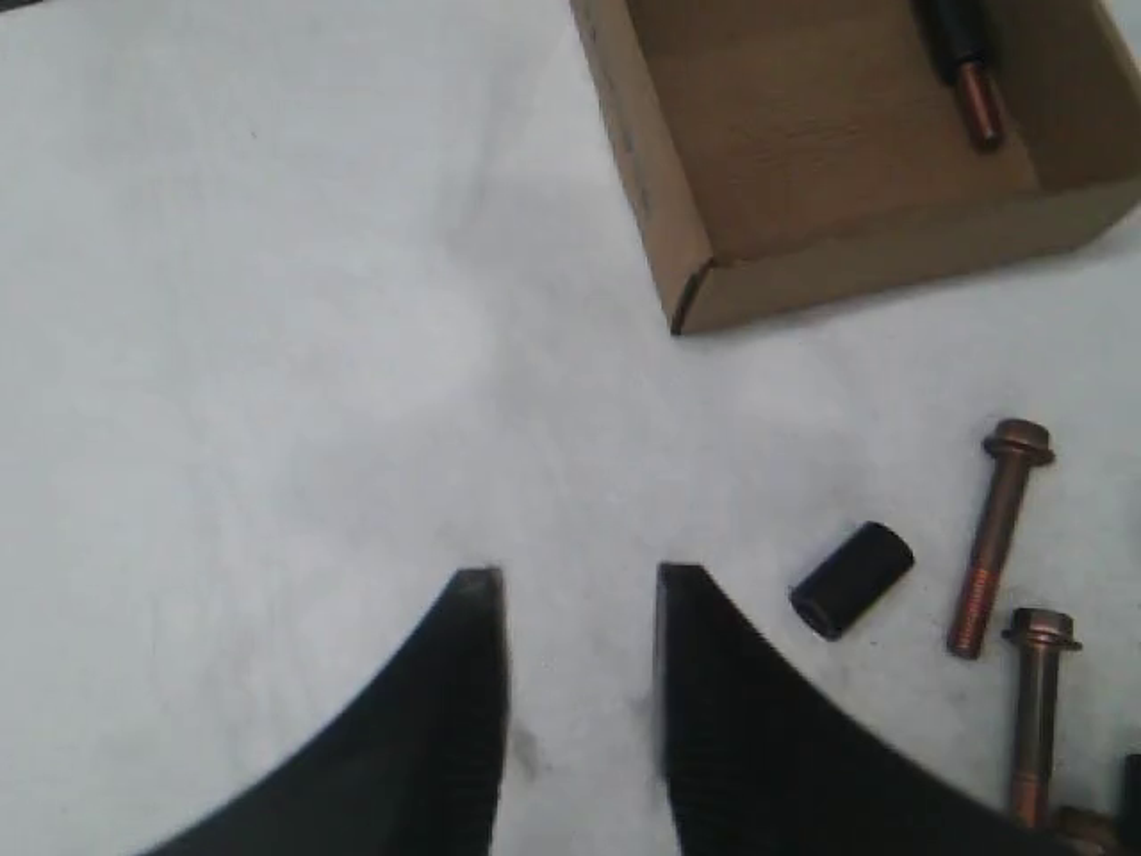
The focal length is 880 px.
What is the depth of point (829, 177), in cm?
31.6
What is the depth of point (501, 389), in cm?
28.1
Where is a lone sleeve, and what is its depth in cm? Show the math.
Position in the image: (853, 582)
Opposite edges: (805, 623), (897, 537)
Span in the image = √((897 − 805)² + (623 − 537)²) = 126 px
Real span ≈ 3.7 cm
Depth = focal length × real span / span in the image = 880 × 3.7 / 126 = 25.8 cm
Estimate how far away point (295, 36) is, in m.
0.322
